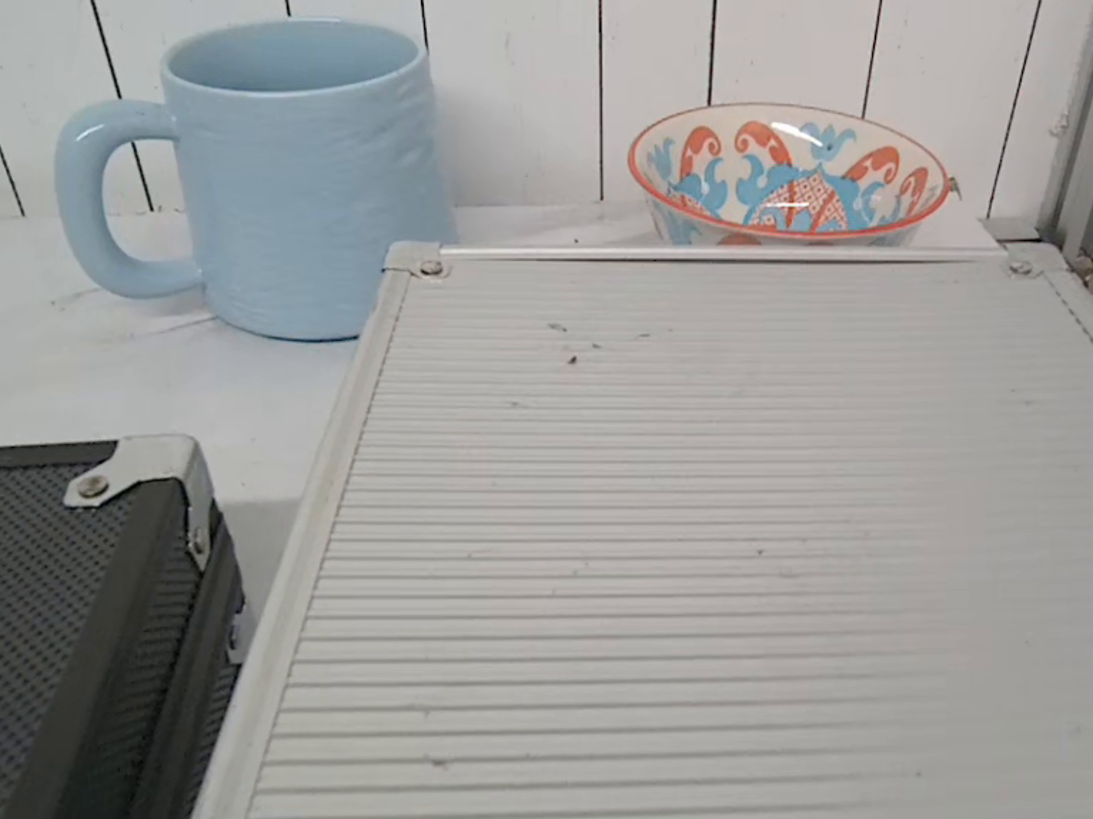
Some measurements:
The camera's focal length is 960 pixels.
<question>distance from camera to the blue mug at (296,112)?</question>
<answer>31.7 cm</answer>
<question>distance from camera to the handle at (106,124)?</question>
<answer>31.9 cm</answer>
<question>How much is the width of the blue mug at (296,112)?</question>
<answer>12.6 cm</answer>
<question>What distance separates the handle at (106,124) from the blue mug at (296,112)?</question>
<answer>6.4 cm</answer>
